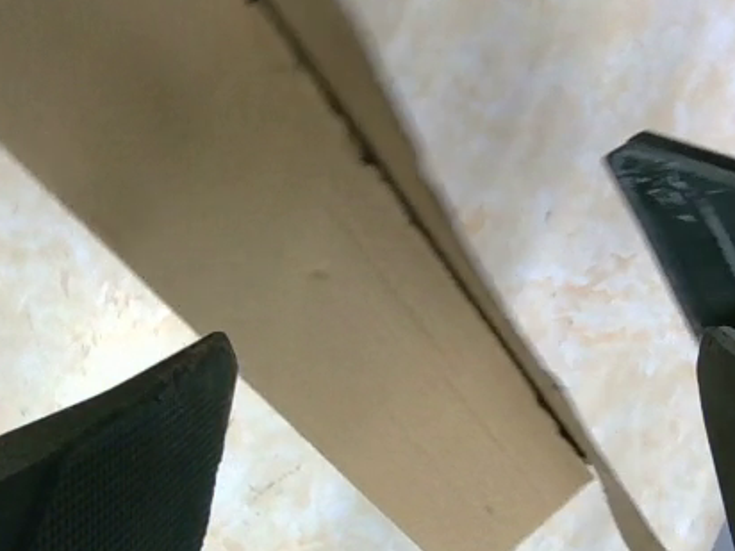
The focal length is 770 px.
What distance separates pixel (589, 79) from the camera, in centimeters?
46.9cm
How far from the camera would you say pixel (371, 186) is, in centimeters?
18.8cm
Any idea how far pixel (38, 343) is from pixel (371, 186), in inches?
8.9in
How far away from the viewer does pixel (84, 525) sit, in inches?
3.8in
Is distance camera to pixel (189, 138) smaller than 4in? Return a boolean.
false
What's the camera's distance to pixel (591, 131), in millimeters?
481mm
